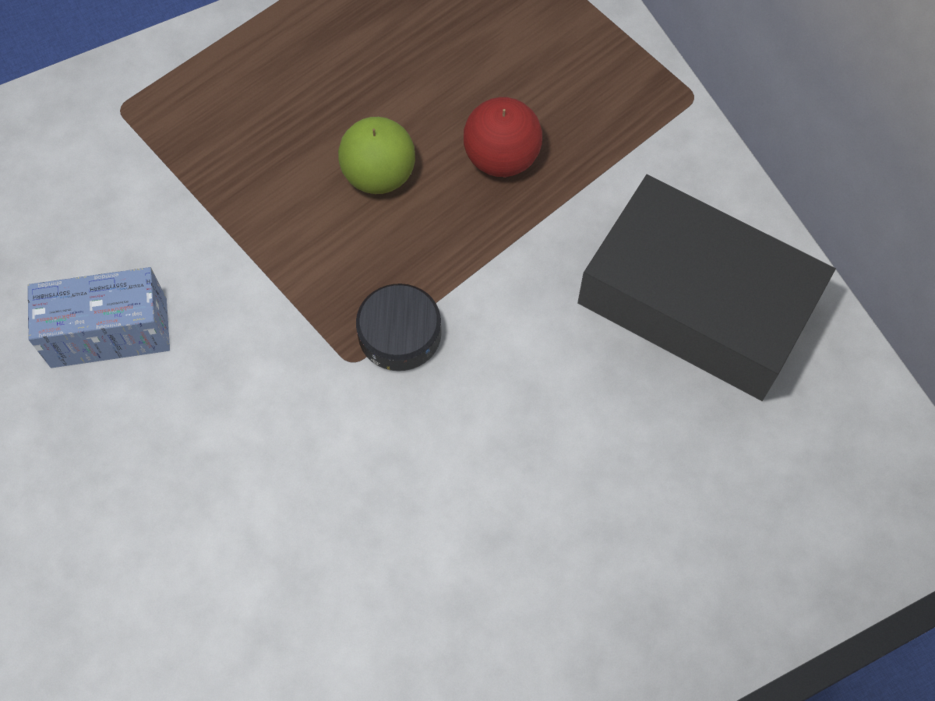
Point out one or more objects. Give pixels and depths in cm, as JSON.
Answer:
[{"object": "can", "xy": [399, 327], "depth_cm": 119.2}]

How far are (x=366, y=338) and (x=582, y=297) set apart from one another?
225 millimetres

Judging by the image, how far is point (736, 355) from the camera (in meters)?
1.150

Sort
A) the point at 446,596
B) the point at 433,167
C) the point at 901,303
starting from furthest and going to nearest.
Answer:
the point at 901,303 > the point at 433,167 > the point at 446,596

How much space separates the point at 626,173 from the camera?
130.9cm

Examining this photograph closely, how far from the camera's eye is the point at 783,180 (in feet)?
5.152

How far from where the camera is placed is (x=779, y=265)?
1184 millimetres

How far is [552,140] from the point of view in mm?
1325

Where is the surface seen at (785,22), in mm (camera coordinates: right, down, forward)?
(372, -384, 1408)

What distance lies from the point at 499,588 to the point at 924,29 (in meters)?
0.687

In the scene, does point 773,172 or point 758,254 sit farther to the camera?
point 773,172

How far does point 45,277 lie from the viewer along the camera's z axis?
125.5cm

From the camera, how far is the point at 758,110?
61.10 inches

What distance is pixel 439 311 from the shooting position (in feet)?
3.949

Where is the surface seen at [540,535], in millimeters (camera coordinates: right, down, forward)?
(69, 176, 1142)

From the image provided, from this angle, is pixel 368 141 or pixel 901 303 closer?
pixel 368 141

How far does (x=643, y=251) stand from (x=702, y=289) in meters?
0.069

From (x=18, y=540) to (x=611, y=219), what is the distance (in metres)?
0.678
